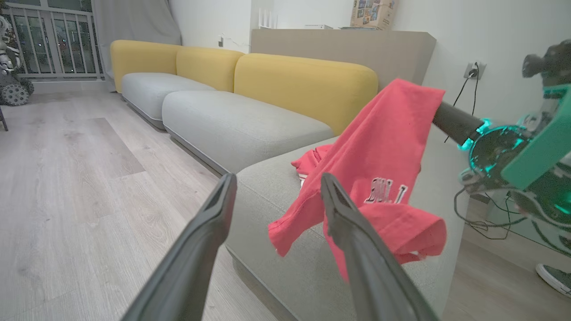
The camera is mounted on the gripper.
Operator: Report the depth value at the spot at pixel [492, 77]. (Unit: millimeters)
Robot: 1129 mm.
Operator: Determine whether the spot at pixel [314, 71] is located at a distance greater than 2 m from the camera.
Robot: No.
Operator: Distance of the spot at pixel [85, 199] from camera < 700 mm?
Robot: No.
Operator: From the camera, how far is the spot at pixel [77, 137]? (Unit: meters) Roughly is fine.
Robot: 1.47 m.
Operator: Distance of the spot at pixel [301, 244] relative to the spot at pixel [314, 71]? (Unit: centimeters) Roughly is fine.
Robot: 112 cm.
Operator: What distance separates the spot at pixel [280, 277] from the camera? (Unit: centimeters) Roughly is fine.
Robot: 50 cm.
